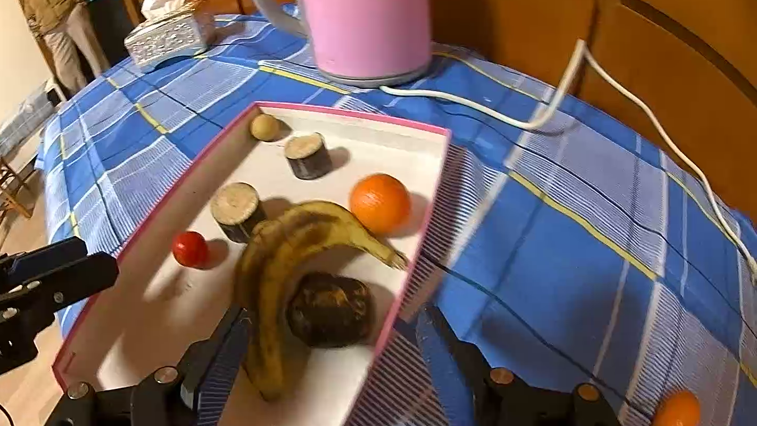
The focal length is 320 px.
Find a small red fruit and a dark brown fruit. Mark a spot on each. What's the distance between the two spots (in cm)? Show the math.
Small red fruit: pixel (189, 250), depth ≈ 20.5 cm
Dark brown fruit: pixel (329, 311), depth ≈ 15.6 cm
Offset across the image ≈ 9.9 cm
Depth offset = 20.5 − 15.6 = 4.9 cm
Total distance = √(offset across the image² + depth offset²) = √(9.9² + 4.9²) = 11.0 cm
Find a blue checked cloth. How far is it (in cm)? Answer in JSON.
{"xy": [574, 252], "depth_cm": 19.0}
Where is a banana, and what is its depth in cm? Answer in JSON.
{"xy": [309, 228], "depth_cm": 18.1}
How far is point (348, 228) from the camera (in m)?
0.189
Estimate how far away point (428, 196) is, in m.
0.226
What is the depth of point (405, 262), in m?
0.196
